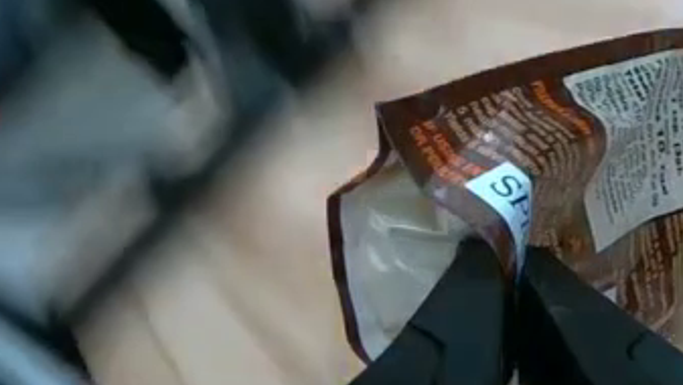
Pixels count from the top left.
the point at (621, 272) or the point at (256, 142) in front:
the point at (621, 272)
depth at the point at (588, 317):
7.4 centimetres
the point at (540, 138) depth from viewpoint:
10.8 centimetres
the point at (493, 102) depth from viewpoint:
11.2 centimetres
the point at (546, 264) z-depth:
9.1 centimetres
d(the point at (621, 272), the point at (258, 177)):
55.0 centimetres
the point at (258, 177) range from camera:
65.7 centimetres
